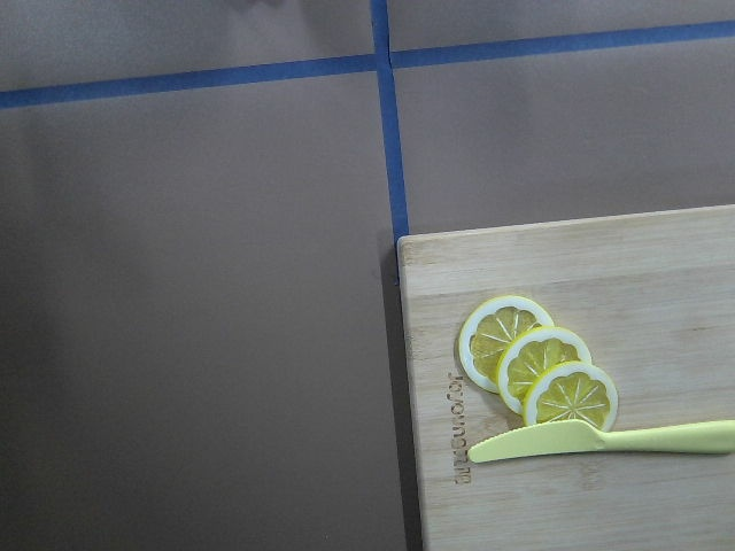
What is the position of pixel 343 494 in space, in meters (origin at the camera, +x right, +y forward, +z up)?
(-0.015, 0.339, -0.137)

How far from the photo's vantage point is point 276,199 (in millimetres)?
326

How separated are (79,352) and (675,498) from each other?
382mm

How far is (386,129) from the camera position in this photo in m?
0.326

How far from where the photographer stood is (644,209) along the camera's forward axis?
33.4cm

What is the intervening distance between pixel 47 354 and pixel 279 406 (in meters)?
0.145

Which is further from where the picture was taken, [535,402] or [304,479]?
[304,479]

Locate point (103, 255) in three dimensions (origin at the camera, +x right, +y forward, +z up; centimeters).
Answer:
(-16.0, 32.4, 1.4)

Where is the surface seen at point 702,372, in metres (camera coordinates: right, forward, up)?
(0.206, 0.328, -0.058)

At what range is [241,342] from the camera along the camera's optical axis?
331 millimetres

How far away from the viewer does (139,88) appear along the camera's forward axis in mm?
319

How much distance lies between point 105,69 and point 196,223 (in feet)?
0.345

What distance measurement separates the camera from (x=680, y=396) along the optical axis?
0.329 metres

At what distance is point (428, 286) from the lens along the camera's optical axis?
1.045 ft

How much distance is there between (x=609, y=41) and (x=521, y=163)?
9.1cm

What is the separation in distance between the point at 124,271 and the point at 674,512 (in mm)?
375

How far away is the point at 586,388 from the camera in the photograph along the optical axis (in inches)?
12.56

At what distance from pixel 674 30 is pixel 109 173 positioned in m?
0.356

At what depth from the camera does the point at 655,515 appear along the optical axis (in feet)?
1.101
